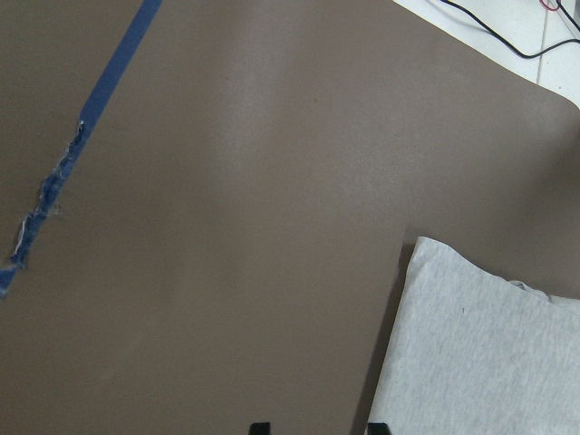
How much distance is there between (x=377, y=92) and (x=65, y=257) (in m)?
0.233

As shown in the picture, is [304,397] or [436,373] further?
[436,373]

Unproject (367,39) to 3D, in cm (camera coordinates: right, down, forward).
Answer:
(5.8, -13.7, 31.9)

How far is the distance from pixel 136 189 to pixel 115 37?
0.316ft

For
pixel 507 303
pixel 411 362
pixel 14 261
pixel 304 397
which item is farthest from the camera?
pixel 507 303

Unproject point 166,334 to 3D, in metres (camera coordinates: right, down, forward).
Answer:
(-0.067, 0.062, 0.228)

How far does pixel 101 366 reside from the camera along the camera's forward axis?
0.704 ft

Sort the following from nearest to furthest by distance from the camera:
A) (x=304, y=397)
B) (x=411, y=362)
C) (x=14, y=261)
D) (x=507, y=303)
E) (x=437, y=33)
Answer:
(x=14, y=261)
(x=304, y=397)
(x=411, y=362)
(x=507, y=303)
(x=437, y=33)

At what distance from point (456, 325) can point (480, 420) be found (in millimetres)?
63

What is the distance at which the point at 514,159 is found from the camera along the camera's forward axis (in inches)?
13.45

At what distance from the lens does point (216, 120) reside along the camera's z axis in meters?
0.264

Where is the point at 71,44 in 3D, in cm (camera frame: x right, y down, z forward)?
(-12.8, -10.2, 24.5)

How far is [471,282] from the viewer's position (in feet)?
0.976

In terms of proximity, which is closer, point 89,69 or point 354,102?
point 89,69

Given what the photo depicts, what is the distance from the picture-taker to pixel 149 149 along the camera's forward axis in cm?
24.7

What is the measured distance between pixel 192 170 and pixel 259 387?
5.17 inches

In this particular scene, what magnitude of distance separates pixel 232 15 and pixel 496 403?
0.318m

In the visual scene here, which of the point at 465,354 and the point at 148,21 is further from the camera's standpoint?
the point at 465,354

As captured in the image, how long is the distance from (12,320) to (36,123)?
4.12 inches

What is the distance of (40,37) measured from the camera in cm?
24.0

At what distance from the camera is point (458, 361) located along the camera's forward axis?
283 millimetres

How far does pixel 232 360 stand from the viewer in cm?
23.6

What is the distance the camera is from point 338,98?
11.75 inches
